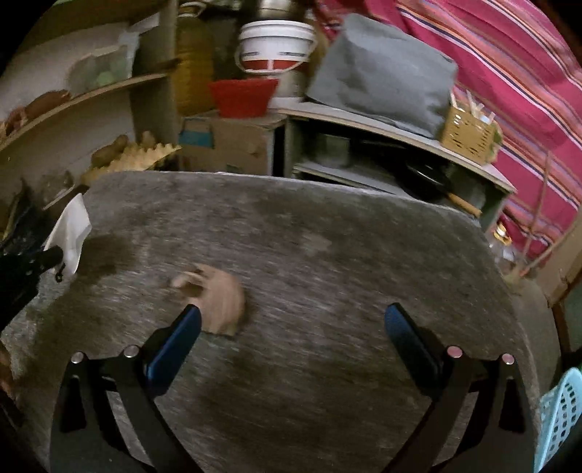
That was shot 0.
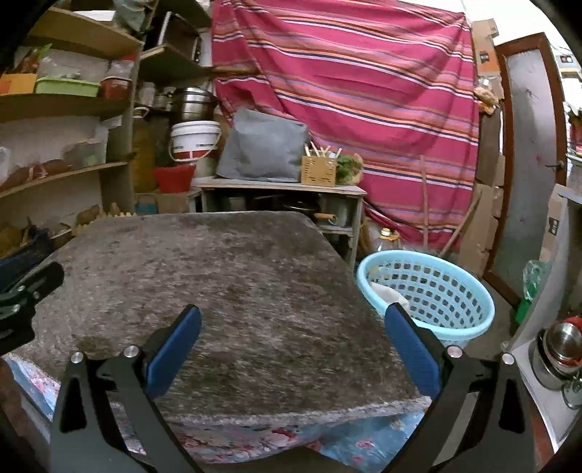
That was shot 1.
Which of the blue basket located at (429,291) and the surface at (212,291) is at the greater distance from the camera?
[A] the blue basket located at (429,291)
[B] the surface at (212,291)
A
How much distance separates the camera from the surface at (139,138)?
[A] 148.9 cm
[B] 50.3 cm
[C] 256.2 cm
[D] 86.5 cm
D
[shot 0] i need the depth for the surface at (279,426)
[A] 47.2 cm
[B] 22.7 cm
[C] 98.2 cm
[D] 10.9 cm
D
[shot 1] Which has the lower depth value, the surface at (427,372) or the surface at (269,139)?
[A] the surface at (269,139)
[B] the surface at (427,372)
B
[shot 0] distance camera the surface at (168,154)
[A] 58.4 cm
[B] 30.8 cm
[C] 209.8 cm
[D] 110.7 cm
A
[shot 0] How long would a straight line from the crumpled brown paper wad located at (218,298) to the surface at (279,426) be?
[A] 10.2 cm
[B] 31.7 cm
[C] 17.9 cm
A
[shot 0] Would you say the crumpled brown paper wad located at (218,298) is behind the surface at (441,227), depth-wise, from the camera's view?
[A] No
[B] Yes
A
